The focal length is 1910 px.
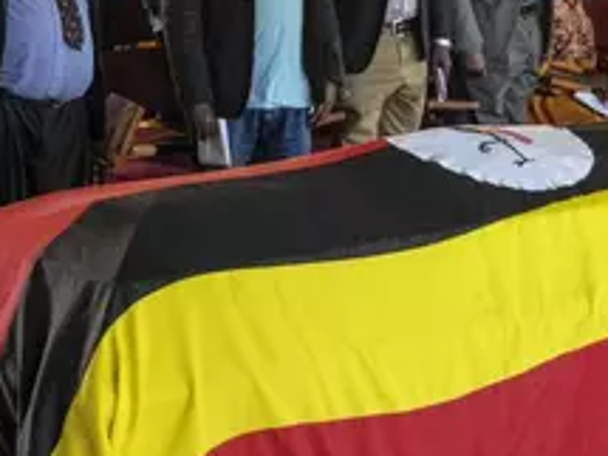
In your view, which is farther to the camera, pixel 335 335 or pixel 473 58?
pixel 473 58

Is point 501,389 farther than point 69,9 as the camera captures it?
No

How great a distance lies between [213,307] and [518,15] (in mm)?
4233

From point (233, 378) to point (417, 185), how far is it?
2.18 ft

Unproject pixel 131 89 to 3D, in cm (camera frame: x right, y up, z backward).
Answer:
(-63, 51, -697)

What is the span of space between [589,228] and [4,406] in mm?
1192

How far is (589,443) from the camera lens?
12.1 feet

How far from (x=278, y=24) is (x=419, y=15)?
2.73 ft

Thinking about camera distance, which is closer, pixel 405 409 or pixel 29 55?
pixel 405 409

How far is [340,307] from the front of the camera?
10.9 feet

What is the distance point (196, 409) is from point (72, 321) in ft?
0.82

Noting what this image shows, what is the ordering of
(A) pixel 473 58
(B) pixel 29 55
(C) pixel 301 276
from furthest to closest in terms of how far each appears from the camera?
(A) pixel 473 58
(B) pixel 29 55
(C) pixel 301 276

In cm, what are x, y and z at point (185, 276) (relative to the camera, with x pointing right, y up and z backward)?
(-20, -8, -318)

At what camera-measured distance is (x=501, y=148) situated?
3844mm

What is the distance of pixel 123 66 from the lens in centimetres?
694

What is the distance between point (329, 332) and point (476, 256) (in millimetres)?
367

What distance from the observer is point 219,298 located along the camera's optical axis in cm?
319

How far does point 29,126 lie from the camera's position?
578cm

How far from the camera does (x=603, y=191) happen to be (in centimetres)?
377

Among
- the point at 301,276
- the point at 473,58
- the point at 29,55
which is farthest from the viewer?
the point at 473,58

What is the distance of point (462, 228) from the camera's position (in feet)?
11.5

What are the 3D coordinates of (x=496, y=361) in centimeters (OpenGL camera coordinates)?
(35, -24, -348)

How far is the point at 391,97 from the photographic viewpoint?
22.5ft
